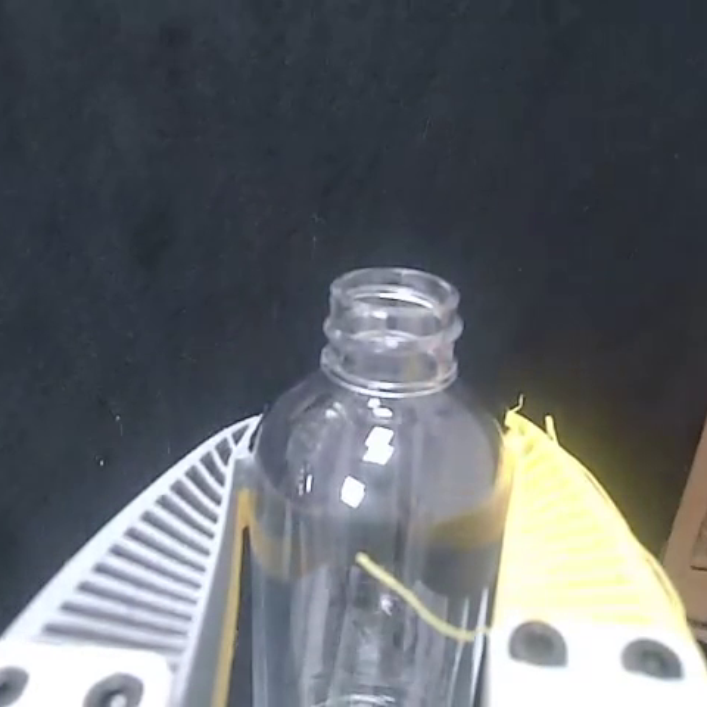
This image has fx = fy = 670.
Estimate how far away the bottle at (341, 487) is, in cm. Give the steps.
Actual size: about 4.3 cm
Opposite edges: (251, 487), (508, 487)
Apparent size = 508 - 251 = 257 px
Depth = focal length * actual size / apparent size = 670 * 4.3 / 257 = 11.2 cm
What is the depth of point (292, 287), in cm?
21.4
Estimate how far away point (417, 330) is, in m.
0.11
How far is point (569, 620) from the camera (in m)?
0.08
